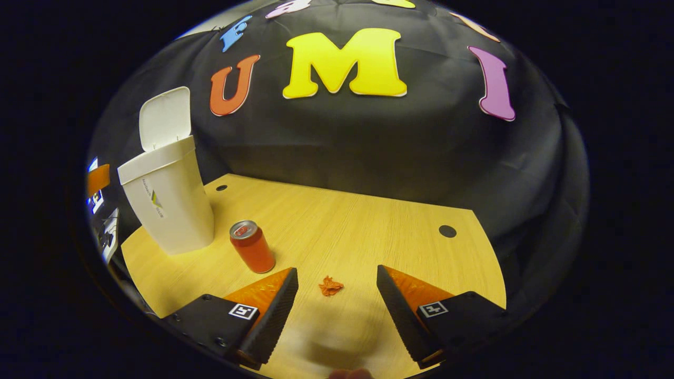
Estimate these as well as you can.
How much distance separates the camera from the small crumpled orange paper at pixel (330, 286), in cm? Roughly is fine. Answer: 26
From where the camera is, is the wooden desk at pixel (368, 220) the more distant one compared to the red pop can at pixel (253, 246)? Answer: Yes.
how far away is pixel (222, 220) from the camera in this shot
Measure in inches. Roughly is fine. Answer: 17
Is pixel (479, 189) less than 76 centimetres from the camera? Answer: Yes.
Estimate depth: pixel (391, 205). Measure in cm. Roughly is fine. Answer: 52
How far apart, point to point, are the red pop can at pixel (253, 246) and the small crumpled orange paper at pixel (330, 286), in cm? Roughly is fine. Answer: 16
